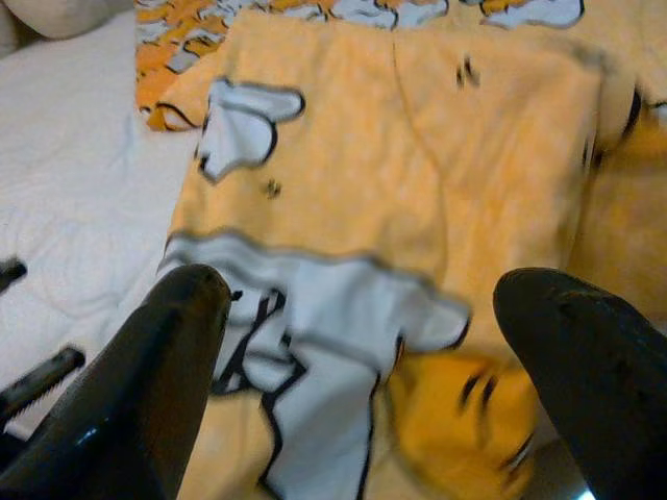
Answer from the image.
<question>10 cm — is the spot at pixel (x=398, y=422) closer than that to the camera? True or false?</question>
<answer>false</answer>
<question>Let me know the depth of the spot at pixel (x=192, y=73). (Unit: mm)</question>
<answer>560 mm</answer>
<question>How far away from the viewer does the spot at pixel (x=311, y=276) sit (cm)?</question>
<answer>29 cm</answer>
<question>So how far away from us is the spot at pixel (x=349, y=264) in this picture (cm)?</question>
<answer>30 cm</answer>
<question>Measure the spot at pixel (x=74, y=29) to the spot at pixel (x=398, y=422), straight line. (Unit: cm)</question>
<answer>121 cm</answer>
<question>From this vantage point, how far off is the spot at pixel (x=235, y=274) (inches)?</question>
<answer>11 in</answer>
